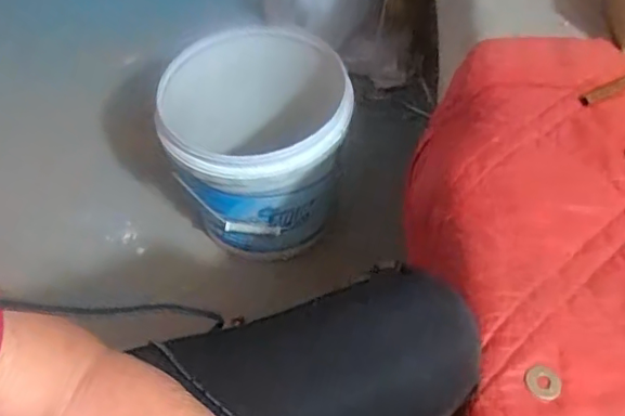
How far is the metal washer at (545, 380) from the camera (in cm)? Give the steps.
Endpoints: (524, 382), (562, 382)
Real size ~ 2.4 cm
Apparent size = 562 - 524 = 38 px
Focal length ~ 610 px
Distance = focal length * real size / apparent size = 610 * 2.4 / 38 = 38.5 cm
